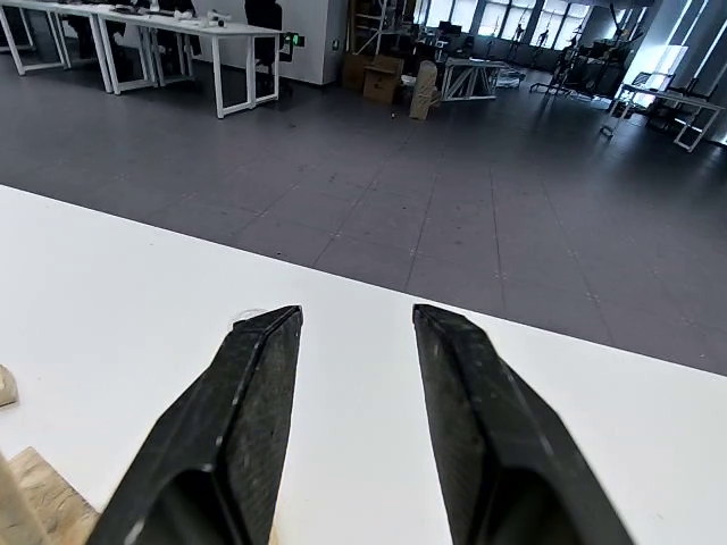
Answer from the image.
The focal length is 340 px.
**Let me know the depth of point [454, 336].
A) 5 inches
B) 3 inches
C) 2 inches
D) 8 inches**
B) 3 inches

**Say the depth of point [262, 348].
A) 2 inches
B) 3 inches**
B) 3 inches

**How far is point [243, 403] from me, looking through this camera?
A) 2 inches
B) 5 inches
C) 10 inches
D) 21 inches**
A) 2 inches

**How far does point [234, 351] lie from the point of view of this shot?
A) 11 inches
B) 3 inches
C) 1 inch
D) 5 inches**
B) 3 inches

